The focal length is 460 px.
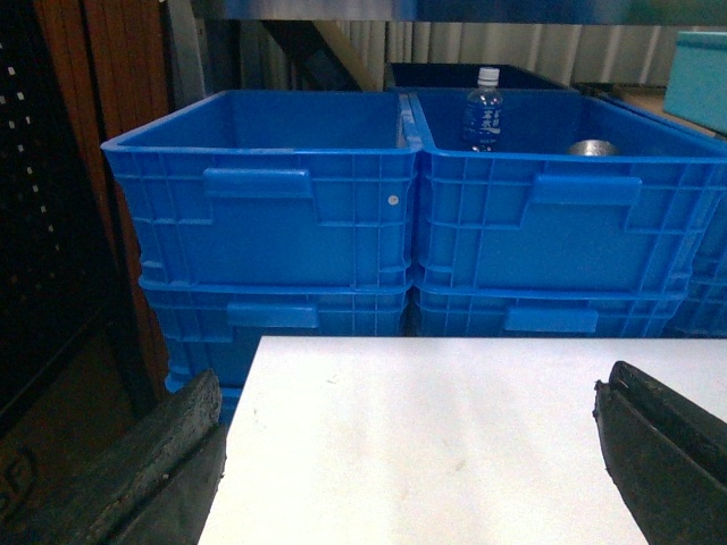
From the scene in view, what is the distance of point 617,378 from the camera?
3.70 inches

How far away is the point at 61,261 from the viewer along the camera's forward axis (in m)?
0.825

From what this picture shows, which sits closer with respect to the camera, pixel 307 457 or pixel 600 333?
pixel 307 457

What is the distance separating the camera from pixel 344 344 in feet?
1.687

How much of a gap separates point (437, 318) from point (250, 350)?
228mm

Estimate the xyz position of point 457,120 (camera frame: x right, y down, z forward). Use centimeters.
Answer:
(14.4, -28.0, 79.4)

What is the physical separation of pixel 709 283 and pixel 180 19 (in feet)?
2.641

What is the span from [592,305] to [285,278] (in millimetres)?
347

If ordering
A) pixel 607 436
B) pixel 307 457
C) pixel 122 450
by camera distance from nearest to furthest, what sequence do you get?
1. pixel 122 450
2. pixel 607 436
3. pixel 307 457

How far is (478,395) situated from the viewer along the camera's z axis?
1.477ft

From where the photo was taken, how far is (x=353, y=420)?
0.422 meters

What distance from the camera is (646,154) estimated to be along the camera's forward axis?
593 mm

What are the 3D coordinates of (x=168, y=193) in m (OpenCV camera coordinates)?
(-0.203, -0.088, 0.456)

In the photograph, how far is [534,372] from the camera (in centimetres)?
47.8

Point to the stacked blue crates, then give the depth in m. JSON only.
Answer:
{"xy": [274, 193], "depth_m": 0.440}

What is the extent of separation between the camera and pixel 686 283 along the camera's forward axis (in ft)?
1.674

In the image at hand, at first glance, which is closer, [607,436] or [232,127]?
[607,436]

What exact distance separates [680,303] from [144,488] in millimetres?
592
